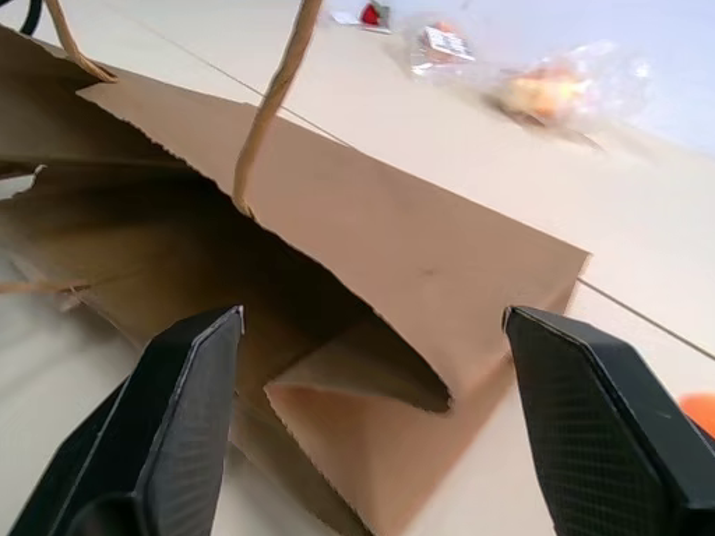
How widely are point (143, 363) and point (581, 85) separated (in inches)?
23.01

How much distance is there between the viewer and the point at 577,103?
0.549m

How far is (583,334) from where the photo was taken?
0.080 m

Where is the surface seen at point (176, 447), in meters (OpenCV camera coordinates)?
(-0.021, 0.020, 0.062)

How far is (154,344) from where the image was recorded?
78mm

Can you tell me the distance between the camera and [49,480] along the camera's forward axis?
0.059 metres

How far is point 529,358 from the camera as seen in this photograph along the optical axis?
0.093 m

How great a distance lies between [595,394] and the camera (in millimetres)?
69

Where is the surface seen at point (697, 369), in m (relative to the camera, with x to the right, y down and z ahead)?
(0.162, 0.048, 0.266)

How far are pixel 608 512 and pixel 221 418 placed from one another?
0.173 feet

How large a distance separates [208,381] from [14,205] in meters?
0.164

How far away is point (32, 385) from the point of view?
16.6 cm

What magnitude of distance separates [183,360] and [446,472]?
0.106 m

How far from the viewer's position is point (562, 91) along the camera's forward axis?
0.550 meters

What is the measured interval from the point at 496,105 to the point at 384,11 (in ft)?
0.980

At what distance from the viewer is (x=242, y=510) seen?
0.453 feet

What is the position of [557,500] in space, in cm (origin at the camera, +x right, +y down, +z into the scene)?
(2.9, 3.3, 7.9)
